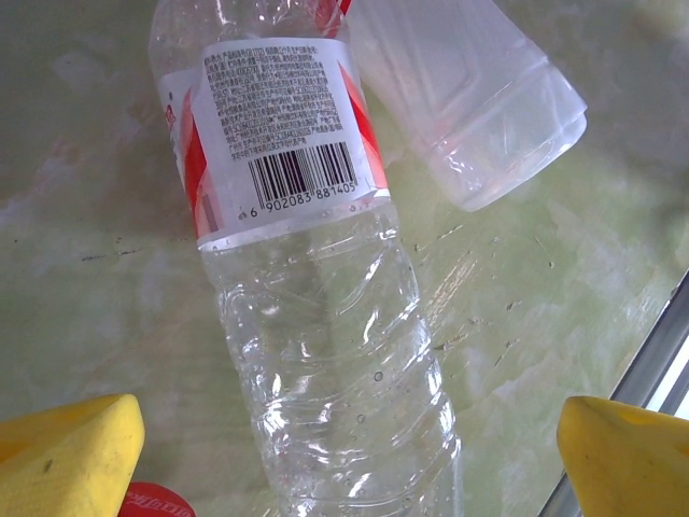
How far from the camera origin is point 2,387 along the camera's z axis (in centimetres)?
14.5

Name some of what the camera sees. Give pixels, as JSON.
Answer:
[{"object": "red-labelled bottle", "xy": [311, 281]}]

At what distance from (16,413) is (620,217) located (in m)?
0.280

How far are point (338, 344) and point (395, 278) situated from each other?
0.038m

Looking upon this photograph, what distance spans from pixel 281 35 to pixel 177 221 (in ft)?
0.260

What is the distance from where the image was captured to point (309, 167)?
4.41 inches

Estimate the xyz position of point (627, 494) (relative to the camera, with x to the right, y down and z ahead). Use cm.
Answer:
(4.9, 4.1, 7.3)

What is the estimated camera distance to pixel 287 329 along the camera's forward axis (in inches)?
6.71

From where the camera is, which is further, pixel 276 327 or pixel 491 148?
pixel 276 327

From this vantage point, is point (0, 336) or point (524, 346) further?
point (524, 346)

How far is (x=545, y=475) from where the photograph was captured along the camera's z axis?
20.2cm

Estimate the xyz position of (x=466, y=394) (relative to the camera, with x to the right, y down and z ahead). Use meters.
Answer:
(0.056, 0.062, 0.193)

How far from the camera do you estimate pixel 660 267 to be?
0.743ft

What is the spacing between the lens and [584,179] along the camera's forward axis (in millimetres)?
215

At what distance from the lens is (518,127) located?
0.131m

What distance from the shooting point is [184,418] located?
0.526 feet

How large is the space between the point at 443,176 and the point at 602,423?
86mm

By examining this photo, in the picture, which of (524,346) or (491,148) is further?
(524,346)
